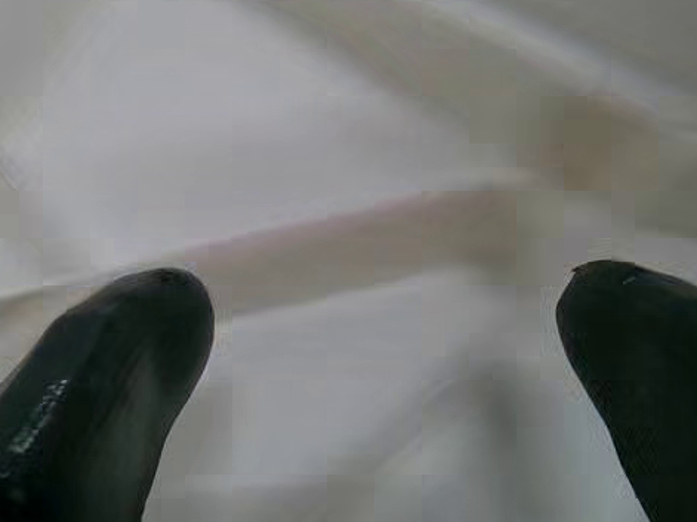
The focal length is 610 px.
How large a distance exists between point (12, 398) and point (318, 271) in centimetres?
8.5

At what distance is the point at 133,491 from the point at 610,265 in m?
0.07

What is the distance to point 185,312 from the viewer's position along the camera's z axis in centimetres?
8.6

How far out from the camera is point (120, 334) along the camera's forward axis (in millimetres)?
67

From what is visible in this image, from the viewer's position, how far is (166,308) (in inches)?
3.12

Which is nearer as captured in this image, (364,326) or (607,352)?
(607,352)

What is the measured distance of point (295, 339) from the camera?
13.0cm

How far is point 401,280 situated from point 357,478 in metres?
0.05

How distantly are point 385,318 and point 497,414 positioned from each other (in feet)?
0.10

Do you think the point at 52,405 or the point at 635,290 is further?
the point at 635,290

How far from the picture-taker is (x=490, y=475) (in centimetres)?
11.7

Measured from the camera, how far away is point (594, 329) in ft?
0.30

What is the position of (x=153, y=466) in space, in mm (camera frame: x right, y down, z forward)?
(-27, 28, 80)

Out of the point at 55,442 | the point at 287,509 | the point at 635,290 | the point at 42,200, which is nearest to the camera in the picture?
the point at 55,442

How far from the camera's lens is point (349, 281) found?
5.51 inches

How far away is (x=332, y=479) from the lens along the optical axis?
4.52 inches

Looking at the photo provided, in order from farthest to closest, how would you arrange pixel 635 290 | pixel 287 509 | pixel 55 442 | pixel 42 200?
pixel 42 200 > pixel 287 509 > pixel 635 290 > pixel 55 442

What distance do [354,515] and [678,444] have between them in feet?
0.20

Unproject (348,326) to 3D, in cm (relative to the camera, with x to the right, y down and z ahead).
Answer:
(0.0, 1.5, 13.4)

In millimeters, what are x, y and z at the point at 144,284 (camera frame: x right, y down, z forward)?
(-29, 3, 83)

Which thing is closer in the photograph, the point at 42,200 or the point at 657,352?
the point at 657,352

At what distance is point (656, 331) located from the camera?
75mm
